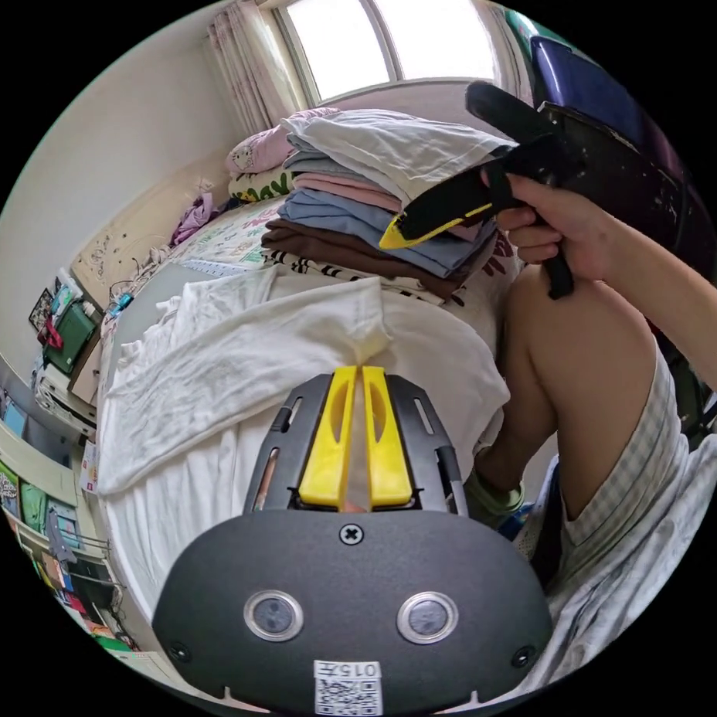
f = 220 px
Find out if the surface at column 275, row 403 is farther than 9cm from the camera yes
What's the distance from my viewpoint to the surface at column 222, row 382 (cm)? Estimated at 20.7cm.
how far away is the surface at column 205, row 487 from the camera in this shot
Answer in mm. 146mm.
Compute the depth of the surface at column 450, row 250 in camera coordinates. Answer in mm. Roughly 232mm.
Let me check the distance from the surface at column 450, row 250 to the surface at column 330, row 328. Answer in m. About 0.174m, straight-line.
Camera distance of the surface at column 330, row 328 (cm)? Roughly 20.8cm.
